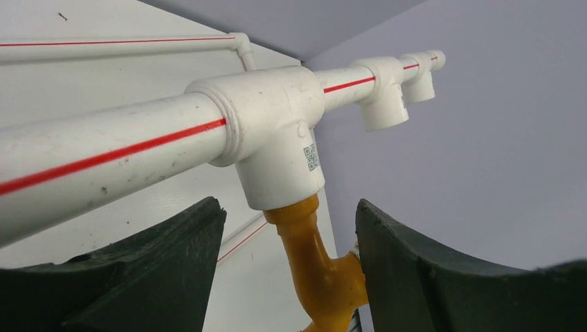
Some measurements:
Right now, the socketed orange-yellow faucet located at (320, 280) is 1.6 in from the gripper tips.
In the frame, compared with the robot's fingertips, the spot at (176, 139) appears higher.
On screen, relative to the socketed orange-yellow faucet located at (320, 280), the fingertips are higher.
